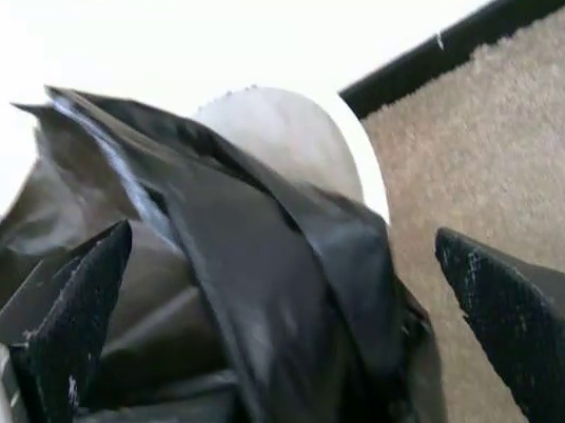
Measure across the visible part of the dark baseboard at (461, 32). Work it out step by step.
True span ≈ 4.0 cm
Edges: (456, 23), (472, 51)
Span in the image = √((472 − 456)² + (51 − 23)²) = 32 px
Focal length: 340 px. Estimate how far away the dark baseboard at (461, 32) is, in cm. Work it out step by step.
Distance = focal length × true span ÷ span in the image = 340 × 4.0 ÷ 32 = 42.5 cm
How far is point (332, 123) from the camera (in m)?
0.202
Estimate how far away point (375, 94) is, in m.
0.496
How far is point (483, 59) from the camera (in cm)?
44.4
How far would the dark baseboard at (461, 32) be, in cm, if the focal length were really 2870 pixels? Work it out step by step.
Distance = focal length × true span ÷ span in the image = 2870 × 4.0 ÷ 32 = 358.8 cm
